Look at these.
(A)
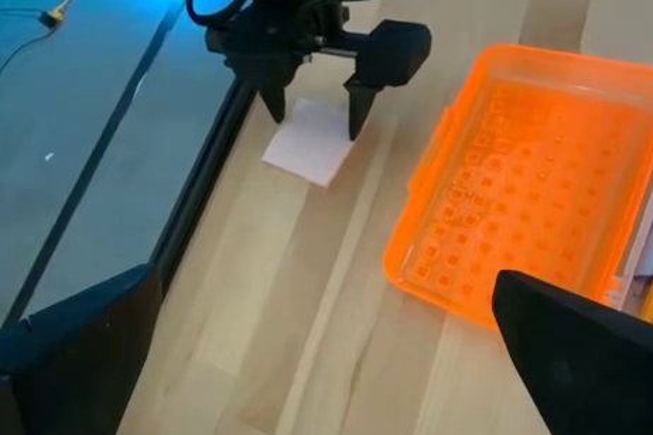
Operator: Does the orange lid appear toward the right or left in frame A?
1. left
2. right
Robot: 2.
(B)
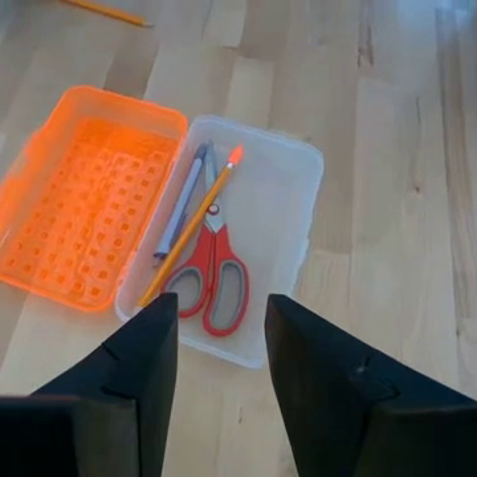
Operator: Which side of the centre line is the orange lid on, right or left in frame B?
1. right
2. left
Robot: 2.
